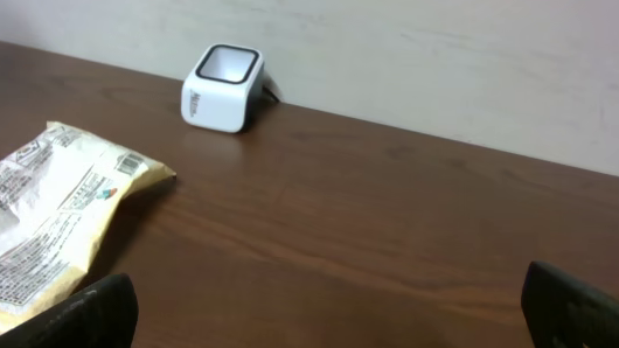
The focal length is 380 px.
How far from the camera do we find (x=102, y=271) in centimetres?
30.3

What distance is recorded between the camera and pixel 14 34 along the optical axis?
0.70m

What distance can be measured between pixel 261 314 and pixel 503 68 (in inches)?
18.72

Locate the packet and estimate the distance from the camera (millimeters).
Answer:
(47,231), 289 millimeters

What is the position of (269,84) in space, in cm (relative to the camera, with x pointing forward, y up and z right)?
(63.0, 14.9, -6.6)

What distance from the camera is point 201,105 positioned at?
506mm

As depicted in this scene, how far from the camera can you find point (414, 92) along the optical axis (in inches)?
22.82

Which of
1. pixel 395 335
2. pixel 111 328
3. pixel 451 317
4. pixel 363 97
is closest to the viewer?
pixel 111 328

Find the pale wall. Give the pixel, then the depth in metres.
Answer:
(421, 27), 0.531 metres

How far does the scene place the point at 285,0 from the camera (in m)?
0.56

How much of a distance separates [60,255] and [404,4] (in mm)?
496

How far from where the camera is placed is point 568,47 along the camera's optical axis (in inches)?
19.64

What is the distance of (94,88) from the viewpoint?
0.59 metres

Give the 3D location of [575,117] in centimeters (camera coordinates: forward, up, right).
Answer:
(54.0, 8.4, 39.3)

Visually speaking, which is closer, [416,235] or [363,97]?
[416,235]

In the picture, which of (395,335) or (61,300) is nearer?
(61,300)

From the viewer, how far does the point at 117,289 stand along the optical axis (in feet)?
0.29

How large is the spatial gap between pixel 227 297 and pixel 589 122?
1.841 feet

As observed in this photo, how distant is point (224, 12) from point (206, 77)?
147 mm
